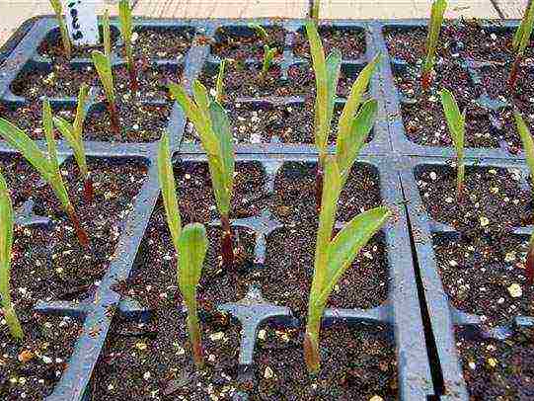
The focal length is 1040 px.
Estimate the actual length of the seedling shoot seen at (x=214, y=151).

Around 2.6 inches

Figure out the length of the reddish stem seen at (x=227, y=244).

Around 0.8 inches

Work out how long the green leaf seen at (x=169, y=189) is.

Around 1.4 inches

